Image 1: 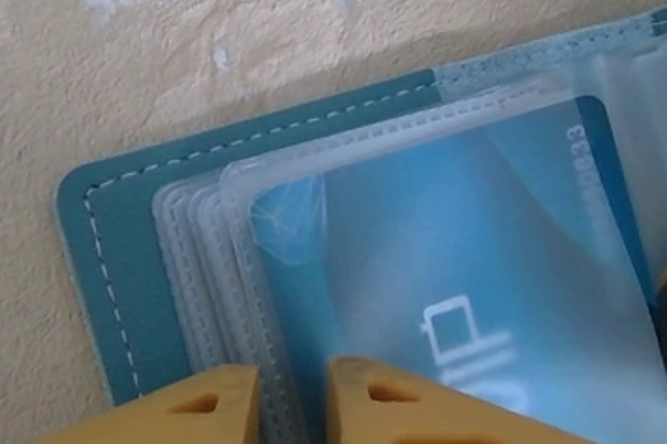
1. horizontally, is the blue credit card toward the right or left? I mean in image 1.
Right.
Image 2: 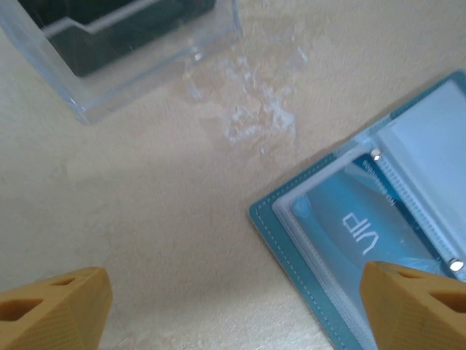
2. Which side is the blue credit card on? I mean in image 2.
Right.
